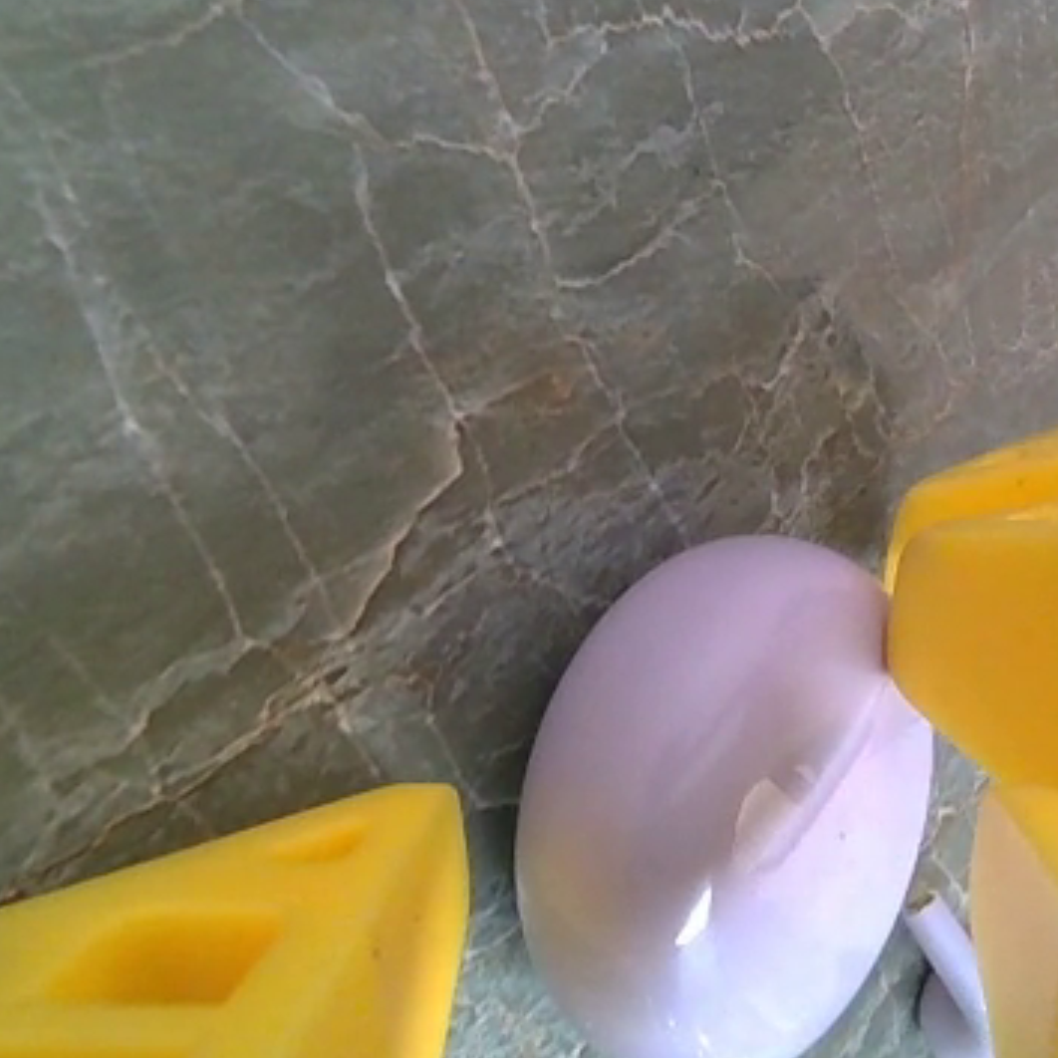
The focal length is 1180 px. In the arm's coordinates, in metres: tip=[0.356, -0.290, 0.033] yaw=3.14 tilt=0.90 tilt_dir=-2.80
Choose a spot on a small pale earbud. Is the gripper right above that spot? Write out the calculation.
Small pale earbud: at (948, 999)
Going straight down, the gripper lands at: (690, 827)
Error right in the picture ≈ 0.063 m
Error up in the picture ≈ -0.060 m
Picture right, in the arm's axes = (cos(yaw), sin(yaw)) = (cos(3.14), sin(3.14)) = (-1.000, 0.002)
Picture up, in the arm's axes = (-sin(yaw), cos(yaw)) = (-0.002, -1.000)
Move = error right × picture right + error up × picture up = 0.063 × (-1.000, 0.002) + (-0.060) × (-0.002, -1.000) = (-0.063, 0.060) m
Target = tip + move = (0.356, -0.290) + (-0.063, 0.060) = (0.293, -0.230) m
Distance to move = √((-0.063)² + 0.060²) = 0.087 m
Lined up (within 0.02 m)? 0.087 ≥ 0.02, so no
